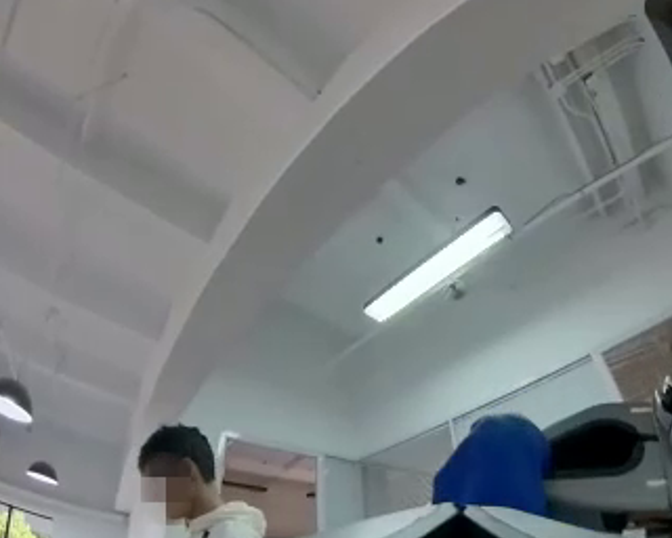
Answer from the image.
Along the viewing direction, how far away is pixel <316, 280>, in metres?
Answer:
3.26
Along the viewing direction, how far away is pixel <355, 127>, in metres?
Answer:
0.78
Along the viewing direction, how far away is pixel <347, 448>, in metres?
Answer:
2.90
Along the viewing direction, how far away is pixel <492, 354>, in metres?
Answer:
2.33
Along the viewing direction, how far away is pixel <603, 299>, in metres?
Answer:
1.78
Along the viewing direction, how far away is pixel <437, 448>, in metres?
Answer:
2.22
